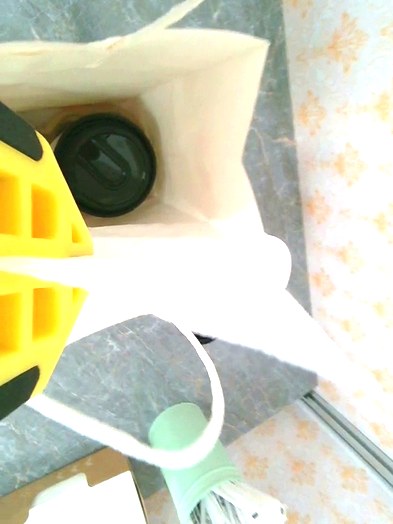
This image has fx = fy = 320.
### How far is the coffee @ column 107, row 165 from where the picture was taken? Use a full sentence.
The camera's distance to the coffee @ column 107, row 165 comes out to 0.275 m.

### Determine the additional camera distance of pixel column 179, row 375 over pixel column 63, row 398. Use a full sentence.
The range offset of pixel column 179, row 375 beyond pixel column 63, row 398 is 0.082 m.

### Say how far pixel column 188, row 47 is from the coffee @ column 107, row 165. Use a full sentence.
The vector from pixel column 188, row 47 to the coffee @ column 107, row 165 has a length of 0.147 m.

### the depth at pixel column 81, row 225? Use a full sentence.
Pixel column 81, row 225 appears at a camera distance of 0.082 m.

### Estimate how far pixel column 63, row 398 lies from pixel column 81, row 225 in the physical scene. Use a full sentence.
Pixel column 63, row 398 lies at a distance from pixel column 81, row 225 of about 0.469 m.

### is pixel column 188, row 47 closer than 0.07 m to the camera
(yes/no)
No

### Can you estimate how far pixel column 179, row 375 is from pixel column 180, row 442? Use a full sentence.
From pixel column 180, row 442 to pixel column 179, row 375 it is 0.101 m.

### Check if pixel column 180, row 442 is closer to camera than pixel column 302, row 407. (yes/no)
Yes

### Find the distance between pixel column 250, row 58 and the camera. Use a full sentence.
Pixel column 250, row 58 is at a depth of 0.153 m.

